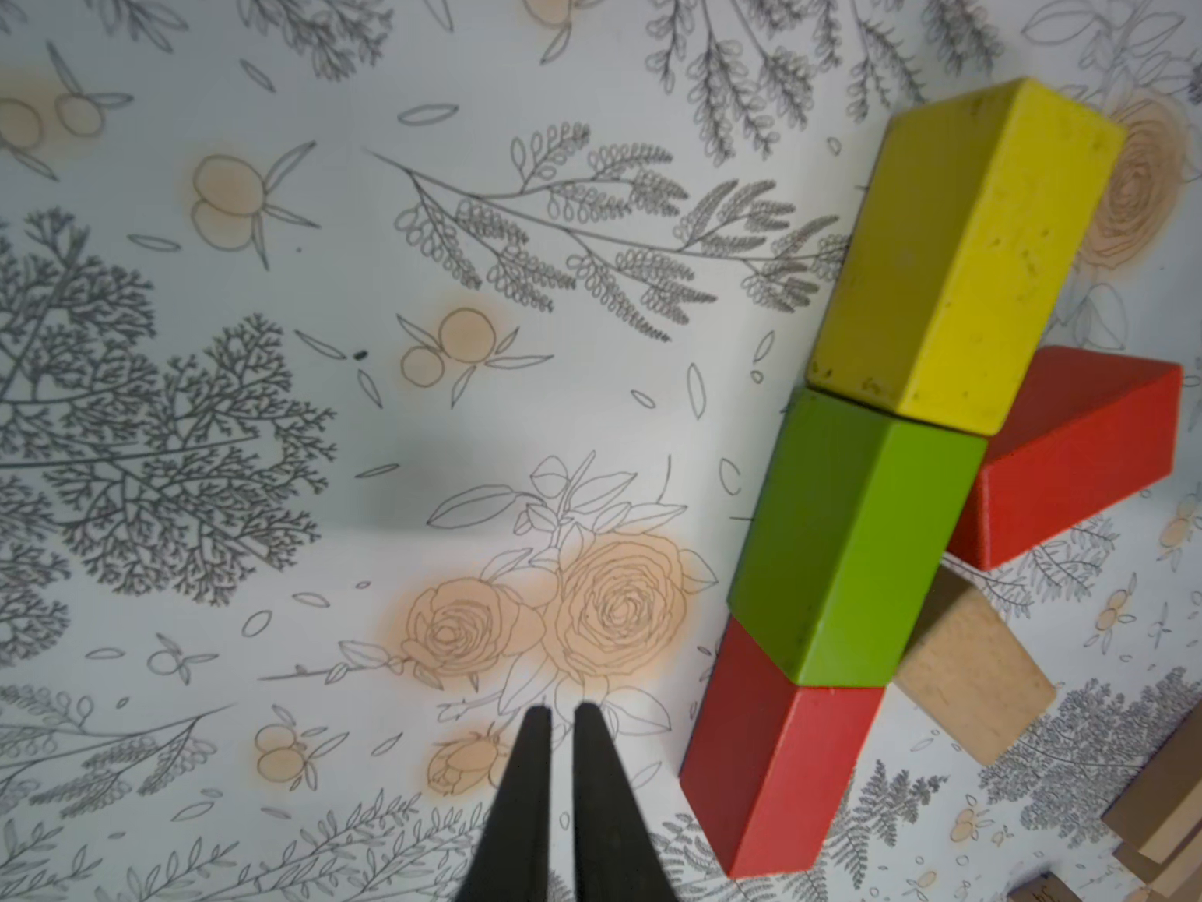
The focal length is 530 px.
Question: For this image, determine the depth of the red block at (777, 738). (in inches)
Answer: roughly 5.0 in

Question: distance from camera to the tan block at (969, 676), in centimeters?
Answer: roughly 13.7 cm

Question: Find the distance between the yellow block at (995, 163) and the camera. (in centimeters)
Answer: roughly 9.6 cm

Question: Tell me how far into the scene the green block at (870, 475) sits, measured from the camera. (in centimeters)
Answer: roughly 11.1 cm

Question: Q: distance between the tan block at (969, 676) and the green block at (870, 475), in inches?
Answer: roughly 2.8 in

